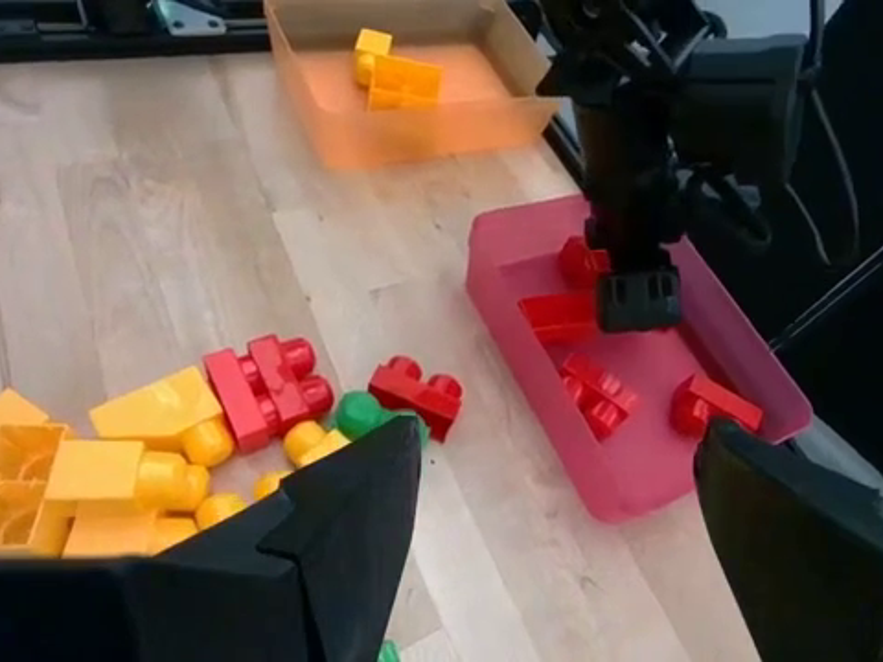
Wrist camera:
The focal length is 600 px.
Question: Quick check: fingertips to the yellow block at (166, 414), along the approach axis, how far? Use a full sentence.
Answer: Depth-wise, along the approach, the yellow block at (166, 414) lies in front of the fingers by 22.2 centimetres.

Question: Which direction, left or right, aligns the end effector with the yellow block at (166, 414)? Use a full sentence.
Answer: In this image, the yellow block at (166, 414) sits on the gripper's left.

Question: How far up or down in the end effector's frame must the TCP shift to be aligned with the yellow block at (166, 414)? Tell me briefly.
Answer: It's 11.5 centimetres down.

